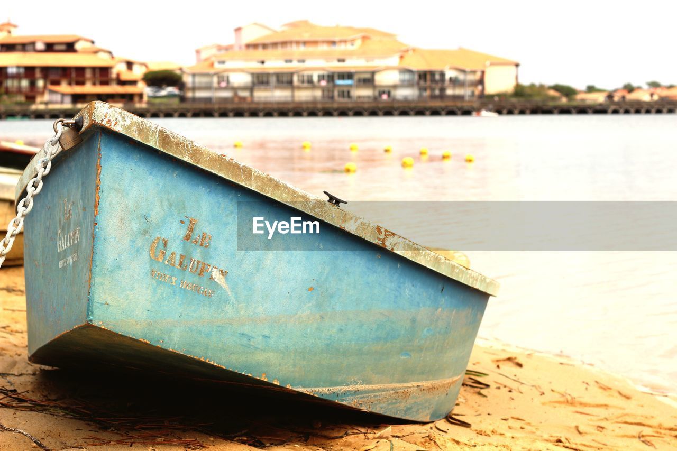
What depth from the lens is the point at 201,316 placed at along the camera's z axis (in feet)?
11.1

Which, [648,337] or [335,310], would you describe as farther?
[648,337]

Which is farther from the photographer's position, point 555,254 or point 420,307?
point 555,254

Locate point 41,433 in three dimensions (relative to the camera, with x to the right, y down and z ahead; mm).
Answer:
(-1366, 958, 3453)

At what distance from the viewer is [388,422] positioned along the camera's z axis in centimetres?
427

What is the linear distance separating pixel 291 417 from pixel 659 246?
7.75 m

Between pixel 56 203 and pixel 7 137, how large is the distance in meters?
42.9

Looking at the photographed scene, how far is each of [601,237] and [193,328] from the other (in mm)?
8996

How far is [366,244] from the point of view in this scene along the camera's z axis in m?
3.71

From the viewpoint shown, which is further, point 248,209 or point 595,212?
point 595,212

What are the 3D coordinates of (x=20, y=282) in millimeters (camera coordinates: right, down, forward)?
(-3034, 546, 7172)

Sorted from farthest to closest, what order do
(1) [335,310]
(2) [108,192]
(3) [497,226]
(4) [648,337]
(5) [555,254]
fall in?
1. (3) [497,226]
2. (5) [555,254]
3. (4) [648,337]
4. (1) [335,310]
5. (2) [108,192]

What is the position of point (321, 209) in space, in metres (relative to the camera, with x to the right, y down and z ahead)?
(-0.08, -0.08, 3.55)

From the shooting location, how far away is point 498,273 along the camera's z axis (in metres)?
8.81

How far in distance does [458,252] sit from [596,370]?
1807mm

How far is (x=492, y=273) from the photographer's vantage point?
28.8 feet

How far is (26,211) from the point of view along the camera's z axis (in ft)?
10.1

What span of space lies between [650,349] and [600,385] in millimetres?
1091

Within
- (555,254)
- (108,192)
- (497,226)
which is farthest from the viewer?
(497,226)

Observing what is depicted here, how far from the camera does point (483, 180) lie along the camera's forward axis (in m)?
21.0

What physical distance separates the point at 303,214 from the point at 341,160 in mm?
24705

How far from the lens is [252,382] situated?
366cm

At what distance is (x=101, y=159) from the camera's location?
10.3 feet
